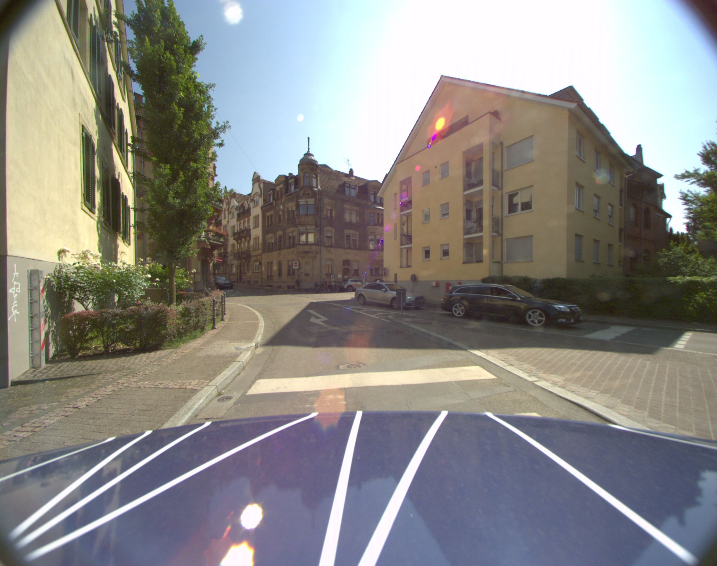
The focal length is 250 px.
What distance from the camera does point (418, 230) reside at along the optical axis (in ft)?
62.5

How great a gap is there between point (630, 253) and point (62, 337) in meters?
32.0

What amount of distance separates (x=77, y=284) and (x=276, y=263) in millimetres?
29992

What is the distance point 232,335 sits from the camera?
7.17 m

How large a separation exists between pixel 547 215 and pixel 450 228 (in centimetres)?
521

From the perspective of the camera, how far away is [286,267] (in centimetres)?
3256

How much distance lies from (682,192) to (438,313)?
17.7 metres

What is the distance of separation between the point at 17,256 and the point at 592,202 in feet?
72.8

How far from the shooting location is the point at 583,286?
10875 millimetres

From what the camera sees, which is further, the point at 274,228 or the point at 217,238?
the point at 274,228

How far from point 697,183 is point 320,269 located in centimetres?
2847

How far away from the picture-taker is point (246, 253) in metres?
39.8

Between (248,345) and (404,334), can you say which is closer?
(248,345)

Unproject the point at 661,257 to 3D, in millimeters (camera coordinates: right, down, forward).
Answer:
(17073, -1597, 14237)

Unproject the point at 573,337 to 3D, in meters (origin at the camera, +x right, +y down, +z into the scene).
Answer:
(6.35, 1.52, 7.47)

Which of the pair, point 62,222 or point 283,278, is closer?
point 62,222

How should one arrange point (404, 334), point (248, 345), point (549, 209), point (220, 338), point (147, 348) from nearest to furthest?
1. point (147, 348)
2. point (248, 345)
3. point (220, 338)
4. point (404, 334)
5. point (549, 209)

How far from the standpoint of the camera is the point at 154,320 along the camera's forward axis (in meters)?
4.93

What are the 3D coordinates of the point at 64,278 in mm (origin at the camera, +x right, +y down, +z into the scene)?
(-5900, -155, 5032)

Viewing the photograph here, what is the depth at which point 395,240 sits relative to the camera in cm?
2300

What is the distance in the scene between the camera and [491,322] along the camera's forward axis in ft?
32.3

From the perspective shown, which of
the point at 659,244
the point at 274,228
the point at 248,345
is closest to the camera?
the point at 248,345

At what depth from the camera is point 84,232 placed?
613 centimetres
